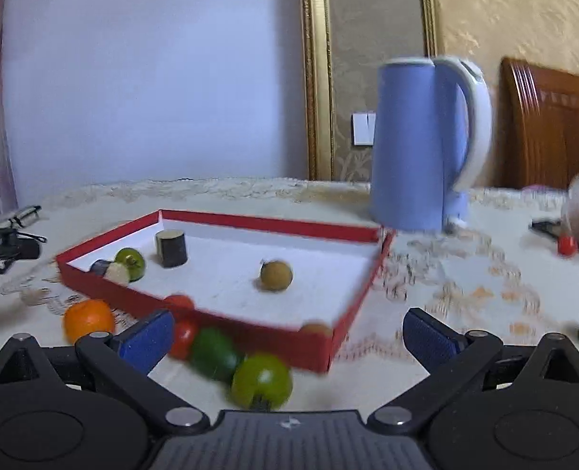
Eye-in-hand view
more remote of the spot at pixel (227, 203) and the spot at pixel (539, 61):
the spot at pixel (539, 61)
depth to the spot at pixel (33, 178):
1.143 meters
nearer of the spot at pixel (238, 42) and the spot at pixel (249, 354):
the spot at pixel (249, 354)
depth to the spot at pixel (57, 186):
1.151 meters
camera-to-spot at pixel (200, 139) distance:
1.081 meters
